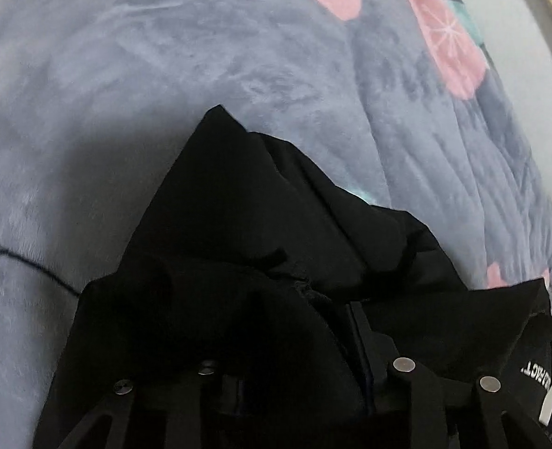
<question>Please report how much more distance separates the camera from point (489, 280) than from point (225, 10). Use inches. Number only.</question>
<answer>6.2</answer>
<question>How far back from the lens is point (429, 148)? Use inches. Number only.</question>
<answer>9.2</answer>
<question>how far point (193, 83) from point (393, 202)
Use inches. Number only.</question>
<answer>5.9</answer>
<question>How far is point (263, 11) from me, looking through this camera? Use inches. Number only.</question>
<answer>5.7</answer>
